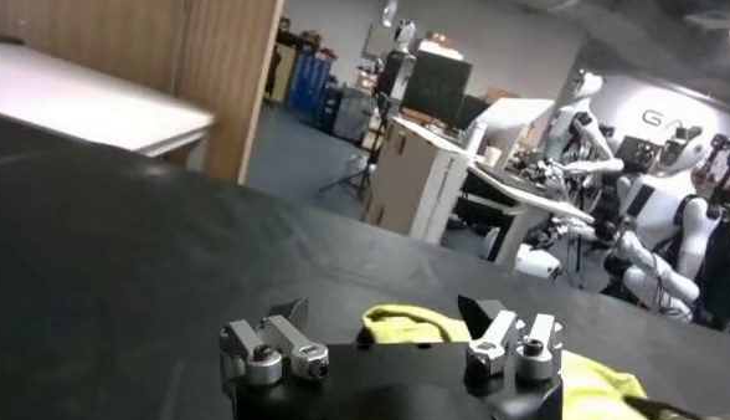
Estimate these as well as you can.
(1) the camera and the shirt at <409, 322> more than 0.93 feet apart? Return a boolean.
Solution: true
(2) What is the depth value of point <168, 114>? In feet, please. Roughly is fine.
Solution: around 3 feet
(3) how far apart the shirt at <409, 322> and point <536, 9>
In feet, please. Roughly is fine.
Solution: around 24 feet
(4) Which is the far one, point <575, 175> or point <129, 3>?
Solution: point <575, 175>
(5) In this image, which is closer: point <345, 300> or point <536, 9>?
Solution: point <345, 300>
